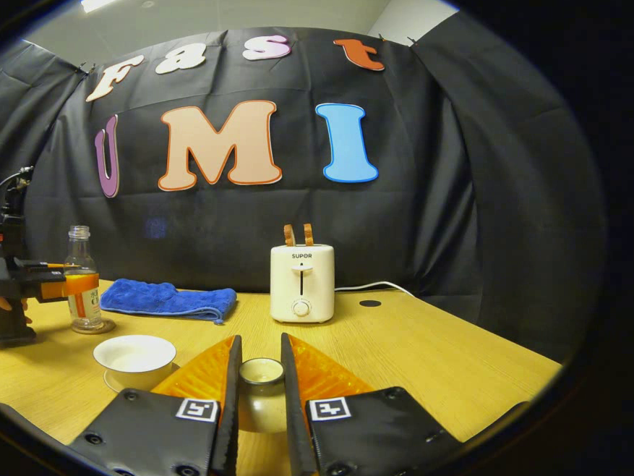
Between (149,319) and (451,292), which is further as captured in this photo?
(451,292)

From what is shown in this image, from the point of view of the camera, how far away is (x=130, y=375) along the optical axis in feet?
0.39

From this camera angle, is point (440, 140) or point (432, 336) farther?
point (440, 140)

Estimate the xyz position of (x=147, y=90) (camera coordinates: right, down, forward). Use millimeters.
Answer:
(-620, -690, 556)

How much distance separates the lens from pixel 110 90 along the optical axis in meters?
0.52

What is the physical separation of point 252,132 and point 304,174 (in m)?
0.22

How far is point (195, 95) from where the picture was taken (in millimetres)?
595

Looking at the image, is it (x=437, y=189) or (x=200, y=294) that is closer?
(x=200, y=294)

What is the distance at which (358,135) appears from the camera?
66.3 cm

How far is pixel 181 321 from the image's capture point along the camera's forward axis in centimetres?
39.3

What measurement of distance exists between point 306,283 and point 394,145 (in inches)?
22.08

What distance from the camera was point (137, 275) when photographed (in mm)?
613

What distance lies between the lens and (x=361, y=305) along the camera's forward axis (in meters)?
0.56

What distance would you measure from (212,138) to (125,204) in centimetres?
39.4

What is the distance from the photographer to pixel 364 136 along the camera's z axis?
66.5 centimetres

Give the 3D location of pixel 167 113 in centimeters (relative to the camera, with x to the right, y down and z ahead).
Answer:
(-49.0, -50.8, 57.5)

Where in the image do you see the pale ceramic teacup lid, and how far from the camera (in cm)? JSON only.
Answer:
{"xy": [261, 395], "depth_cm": 9.0}

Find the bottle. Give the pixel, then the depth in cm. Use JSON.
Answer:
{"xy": [83, 279], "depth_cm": 22.4}

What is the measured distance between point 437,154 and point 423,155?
50mm
